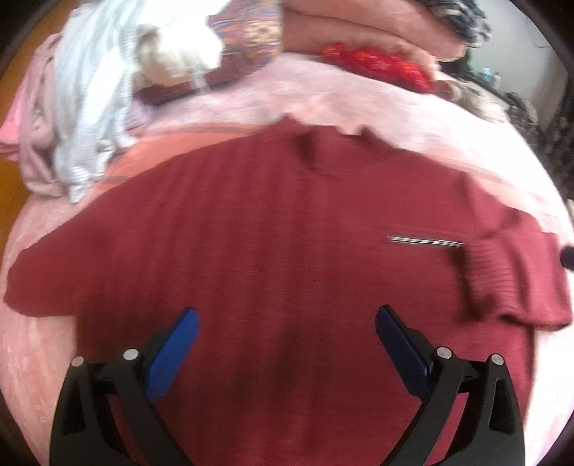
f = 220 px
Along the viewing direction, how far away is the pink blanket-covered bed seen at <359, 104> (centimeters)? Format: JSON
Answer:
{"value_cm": 30.1}
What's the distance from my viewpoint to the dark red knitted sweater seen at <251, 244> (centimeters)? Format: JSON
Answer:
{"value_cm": 16.8}
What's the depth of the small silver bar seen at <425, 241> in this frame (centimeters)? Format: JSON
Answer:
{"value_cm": 16.5}
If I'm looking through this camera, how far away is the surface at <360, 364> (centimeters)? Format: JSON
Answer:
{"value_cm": 12.5}
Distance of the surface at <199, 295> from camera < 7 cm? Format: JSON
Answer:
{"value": false}
